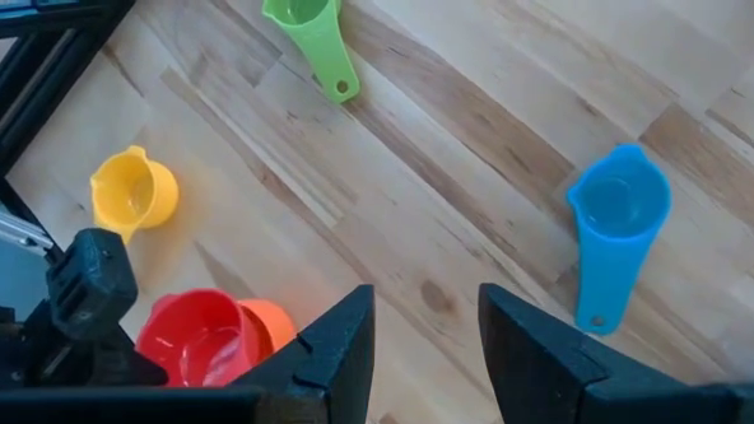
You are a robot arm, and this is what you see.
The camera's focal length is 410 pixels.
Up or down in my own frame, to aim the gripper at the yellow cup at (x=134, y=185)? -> Down
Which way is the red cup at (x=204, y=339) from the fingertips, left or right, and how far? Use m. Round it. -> Left by 0.16 meters
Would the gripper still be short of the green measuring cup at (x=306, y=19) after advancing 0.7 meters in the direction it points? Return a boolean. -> False
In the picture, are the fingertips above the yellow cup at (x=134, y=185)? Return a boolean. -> False
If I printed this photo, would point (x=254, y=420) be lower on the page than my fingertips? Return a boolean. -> True
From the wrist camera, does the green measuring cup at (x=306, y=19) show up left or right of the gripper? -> Left
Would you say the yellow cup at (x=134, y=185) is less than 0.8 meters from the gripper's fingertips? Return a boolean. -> True
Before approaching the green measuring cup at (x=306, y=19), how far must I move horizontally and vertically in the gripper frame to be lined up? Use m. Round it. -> Left by 0.09 meters, up by 0.11 meters
